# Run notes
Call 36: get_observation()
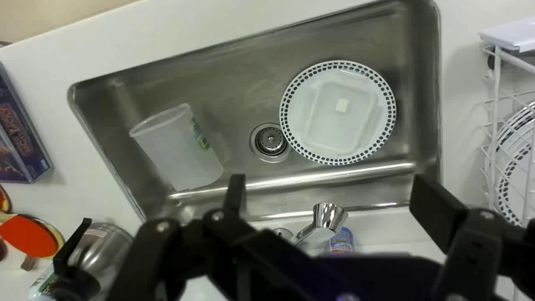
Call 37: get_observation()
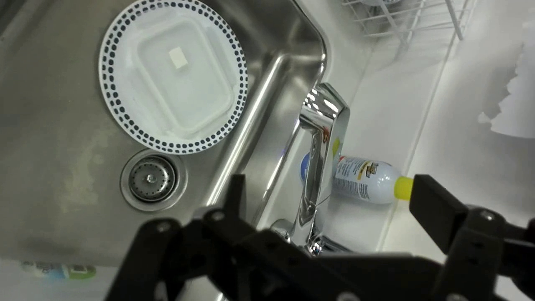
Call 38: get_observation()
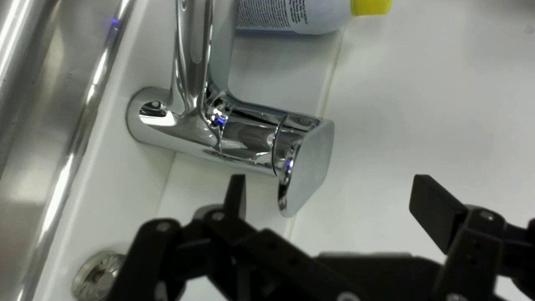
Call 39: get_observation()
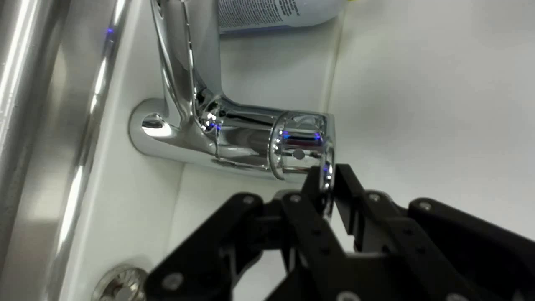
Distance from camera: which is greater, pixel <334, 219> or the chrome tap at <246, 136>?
The chrome tap at <246, 136>.
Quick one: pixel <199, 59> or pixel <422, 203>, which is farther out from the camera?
Pixel <199, 59>.
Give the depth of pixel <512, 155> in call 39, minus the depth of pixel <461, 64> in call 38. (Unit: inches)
-1.8 inches.
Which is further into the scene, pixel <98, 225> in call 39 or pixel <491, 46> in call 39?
Pixel <98, 225> in call 39.
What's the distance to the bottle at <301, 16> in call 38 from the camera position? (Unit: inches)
Around 10.3 inches.
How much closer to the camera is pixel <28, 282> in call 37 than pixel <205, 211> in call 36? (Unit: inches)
18.2 inches.
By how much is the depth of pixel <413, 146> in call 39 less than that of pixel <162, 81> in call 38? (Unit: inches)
2.6 inches.
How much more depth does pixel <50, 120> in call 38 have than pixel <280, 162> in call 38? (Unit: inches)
Around 2.4 inches.
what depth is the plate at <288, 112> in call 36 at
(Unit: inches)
Around 29.5 inches.
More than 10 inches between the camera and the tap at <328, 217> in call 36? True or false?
True.
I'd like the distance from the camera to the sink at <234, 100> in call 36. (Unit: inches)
Around 30.1 inches.
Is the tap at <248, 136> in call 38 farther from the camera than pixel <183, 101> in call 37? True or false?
False.
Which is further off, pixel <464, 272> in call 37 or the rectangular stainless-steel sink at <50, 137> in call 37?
The rectangular stainless-steel sink at <50, 137> in call 37.
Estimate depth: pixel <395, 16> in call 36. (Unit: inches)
Around 23.2 inches.
